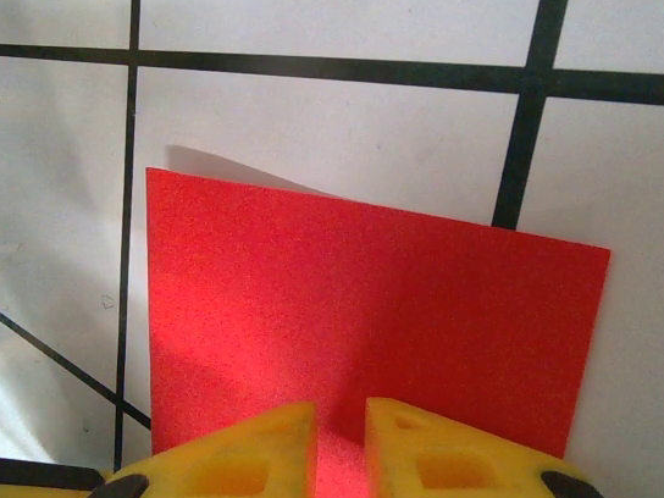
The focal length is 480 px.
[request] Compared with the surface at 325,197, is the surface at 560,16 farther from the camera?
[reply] No.
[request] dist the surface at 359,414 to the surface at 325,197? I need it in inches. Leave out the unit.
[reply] 1.7
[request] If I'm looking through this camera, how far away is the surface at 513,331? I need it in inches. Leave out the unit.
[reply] 3.0
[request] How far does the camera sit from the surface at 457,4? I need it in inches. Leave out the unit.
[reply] 3.0
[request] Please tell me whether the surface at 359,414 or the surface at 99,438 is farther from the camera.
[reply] surface at 99,438
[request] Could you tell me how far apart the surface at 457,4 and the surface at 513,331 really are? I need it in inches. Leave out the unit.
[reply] 2.1
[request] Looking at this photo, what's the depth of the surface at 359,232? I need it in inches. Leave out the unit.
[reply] 3.5
